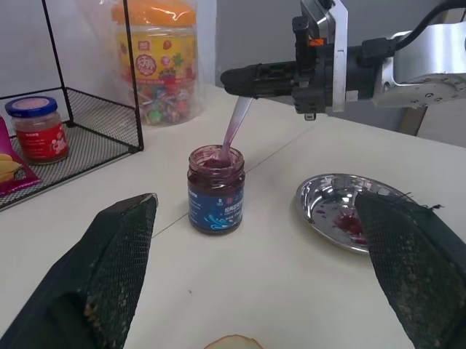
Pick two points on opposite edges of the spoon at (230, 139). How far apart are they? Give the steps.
Actual size ≈ 6.7 cm
Endpoints: (223, 163), (245, 97)
Apparent size = √((245 - 223)² + (163 - 97)²) = 70 px
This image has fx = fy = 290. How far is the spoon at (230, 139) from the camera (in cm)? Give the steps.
Depth = focal length × actual size / apparent size = 290 × 6.7 / 70 = 27.8 cm
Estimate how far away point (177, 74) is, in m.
0.505
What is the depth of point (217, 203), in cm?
27.5
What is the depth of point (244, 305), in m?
0.232
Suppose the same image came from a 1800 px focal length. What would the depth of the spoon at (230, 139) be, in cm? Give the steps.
Depth = focal length × actual size / apparent size = 1800 × 6.7 / 70 = 172.3 cm
